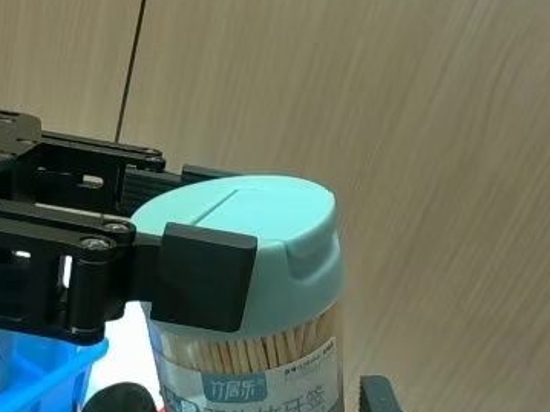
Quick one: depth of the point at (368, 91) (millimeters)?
I'd say 490 millimeters.

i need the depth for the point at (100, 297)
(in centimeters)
The depth is 10.4 centimeters.

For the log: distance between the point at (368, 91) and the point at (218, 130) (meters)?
About 0.150 meters.

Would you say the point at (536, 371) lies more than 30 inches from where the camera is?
No.

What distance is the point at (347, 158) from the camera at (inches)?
I'd say 20.2 inches.

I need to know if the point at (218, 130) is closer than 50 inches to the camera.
Yes.

